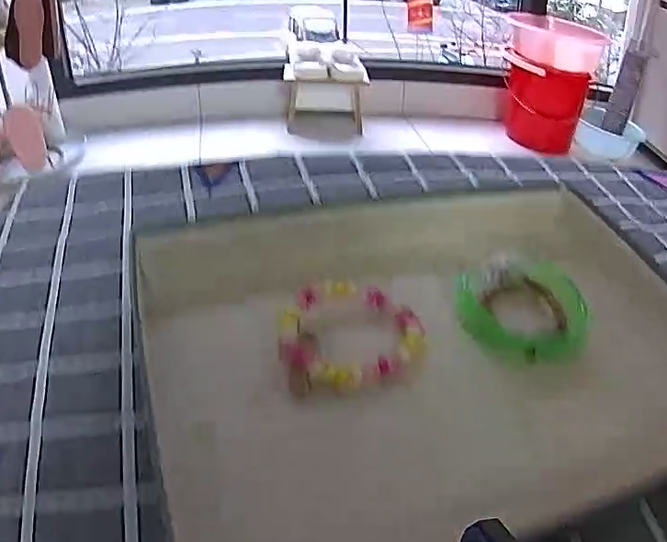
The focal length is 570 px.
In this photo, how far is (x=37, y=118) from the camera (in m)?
1.495

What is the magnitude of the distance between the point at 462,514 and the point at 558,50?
1.867m

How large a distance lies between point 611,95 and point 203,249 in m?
2.160

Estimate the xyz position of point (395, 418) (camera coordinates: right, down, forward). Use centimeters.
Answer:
(2.8, 6.2, 23.7)

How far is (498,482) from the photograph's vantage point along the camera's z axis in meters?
0.214

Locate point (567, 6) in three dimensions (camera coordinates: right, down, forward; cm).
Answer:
(95.5, -105.3, 193.8)

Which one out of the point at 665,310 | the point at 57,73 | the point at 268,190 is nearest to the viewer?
the point at 665,310

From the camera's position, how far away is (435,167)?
444 millimetres

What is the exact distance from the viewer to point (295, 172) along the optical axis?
41.7cm

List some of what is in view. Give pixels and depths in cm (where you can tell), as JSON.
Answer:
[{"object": "red bucket", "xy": [548, 95], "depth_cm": 179.8}, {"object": "green bangle", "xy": [525, 309]}, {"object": "beige tray", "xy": [401, 522], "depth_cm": 19.7}]

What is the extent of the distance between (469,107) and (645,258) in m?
1.899

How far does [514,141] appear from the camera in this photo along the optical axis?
198.1 cm

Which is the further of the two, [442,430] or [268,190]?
[268,190]

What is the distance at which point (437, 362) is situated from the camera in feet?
0.874

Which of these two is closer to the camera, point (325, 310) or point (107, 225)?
point (325, 310)

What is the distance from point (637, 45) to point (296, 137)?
1394 millimetres

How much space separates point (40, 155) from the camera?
61.67 inches

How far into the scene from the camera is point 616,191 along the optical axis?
1.494 ft
